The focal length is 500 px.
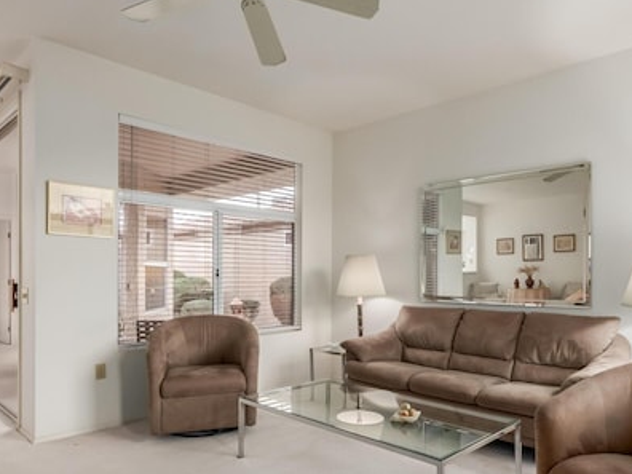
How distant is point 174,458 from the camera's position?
310 centimetres

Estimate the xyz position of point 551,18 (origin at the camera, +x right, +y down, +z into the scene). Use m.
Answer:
(1.41, -1.30, 2.94)

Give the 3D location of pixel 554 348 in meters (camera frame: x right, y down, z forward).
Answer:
(1.62, 0.75, 3.20)

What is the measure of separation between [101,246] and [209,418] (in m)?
1.47

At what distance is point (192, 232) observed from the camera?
445cm

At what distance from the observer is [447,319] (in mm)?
3938

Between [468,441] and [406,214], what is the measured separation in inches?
107

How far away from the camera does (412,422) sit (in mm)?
2514

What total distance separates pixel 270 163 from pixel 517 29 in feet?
8.50

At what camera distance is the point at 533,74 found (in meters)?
3.73

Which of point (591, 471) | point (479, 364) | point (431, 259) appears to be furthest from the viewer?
point (431, 259)

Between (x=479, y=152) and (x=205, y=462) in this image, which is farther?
(x=479, y=152)

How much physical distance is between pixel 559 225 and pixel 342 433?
2263 millimetres

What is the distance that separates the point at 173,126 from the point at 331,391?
97.9 inches

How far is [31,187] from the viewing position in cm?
361

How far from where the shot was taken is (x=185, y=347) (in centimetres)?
385

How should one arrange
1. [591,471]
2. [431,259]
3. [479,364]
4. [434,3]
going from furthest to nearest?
[431,259] > [479,364] > [434,3] > [591,471]

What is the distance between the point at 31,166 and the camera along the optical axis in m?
3.63

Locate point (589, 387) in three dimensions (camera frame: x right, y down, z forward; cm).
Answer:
(110, 60, 188)

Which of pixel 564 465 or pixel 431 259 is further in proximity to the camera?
pixel 431 259

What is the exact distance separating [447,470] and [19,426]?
2.98 m

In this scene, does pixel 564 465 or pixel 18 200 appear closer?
pixel 564 465

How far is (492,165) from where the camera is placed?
158 inches
